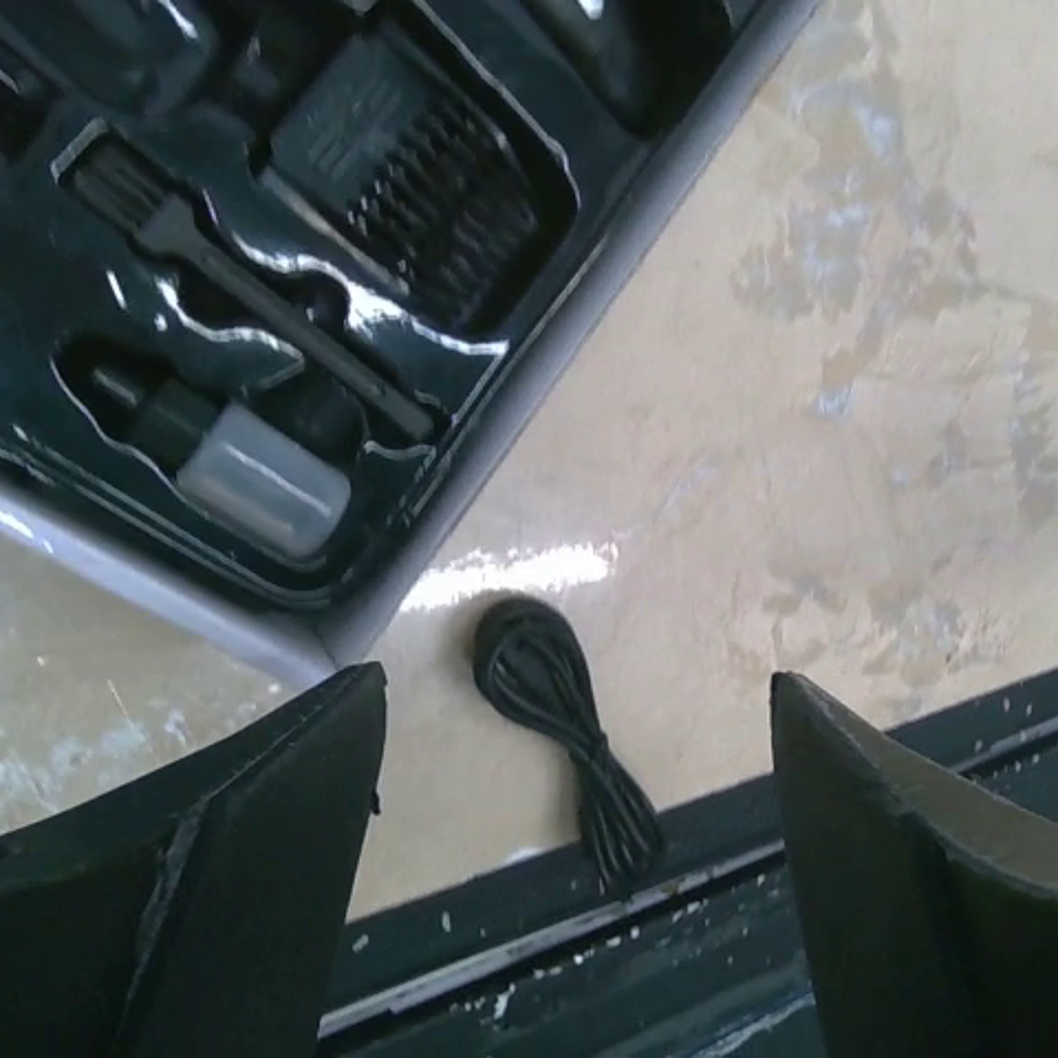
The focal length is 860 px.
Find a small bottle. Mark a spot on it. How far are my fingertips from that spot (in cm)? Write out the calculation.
Where the fingertips would meet: at (574, 678), depth ≈ 14.8 cm
Small bottle: at (234, 463), depth ≈ 17.5 cm
Ahead = object depth - fingertip depth = 17.5 - 14.8 = 2.7 cm
Right of the fingertips ≈ -7.1 cm
Down from the fingertips ≈ -3.9 cm
Distance = √(ahead² + right² + down²) = √(2.7² + (-7.1)² + (-3.9)²) = 8.5 cm
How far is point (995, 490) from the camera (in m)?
0.382
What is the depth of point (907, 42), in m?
0.317
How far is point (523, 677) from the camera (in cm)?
26.2
